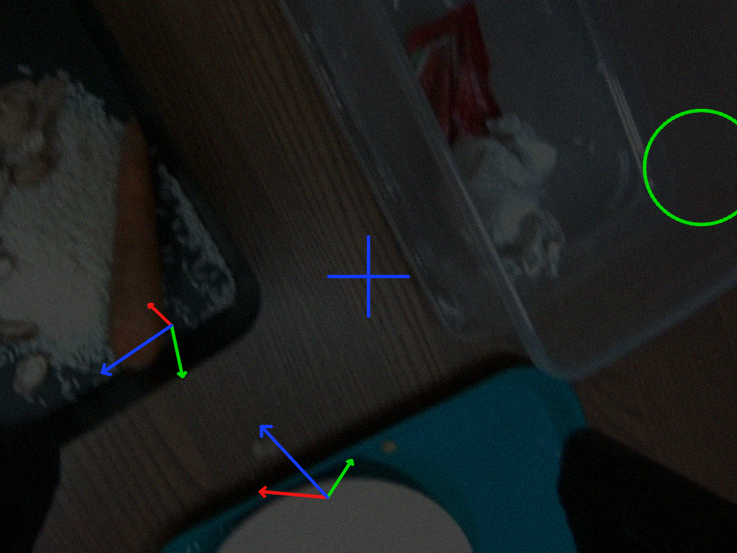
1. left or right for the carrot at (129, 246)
Should be left.
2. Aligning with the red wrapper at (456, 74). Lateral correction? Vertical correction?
The offset is 79 millimetres to the right and 38 millimetres up.
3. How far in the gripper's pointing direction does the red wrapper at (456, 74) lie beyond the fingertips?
232 millimetres.
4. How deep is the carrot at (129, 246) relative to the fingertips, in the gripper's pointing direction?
Approx. 176 millimetres.
